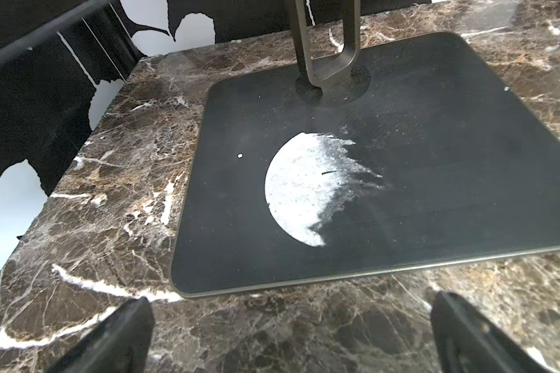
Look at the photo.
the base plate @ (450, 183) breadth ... 258 mm
